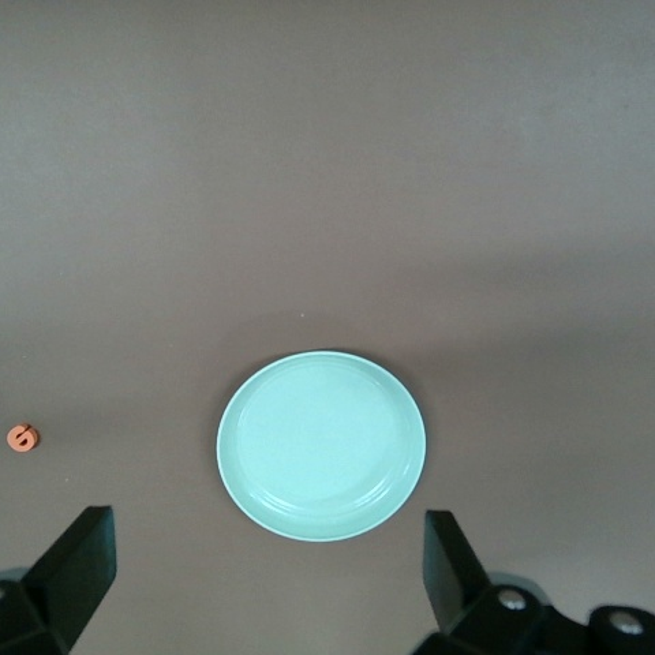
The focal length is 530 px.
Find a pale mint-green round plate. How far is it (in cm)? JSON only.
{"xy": [322, 440], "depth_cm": 51.9}
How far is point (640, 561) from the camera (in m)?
0.565
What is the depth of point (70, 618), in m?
0.121
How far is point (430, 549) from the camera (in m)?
0.145
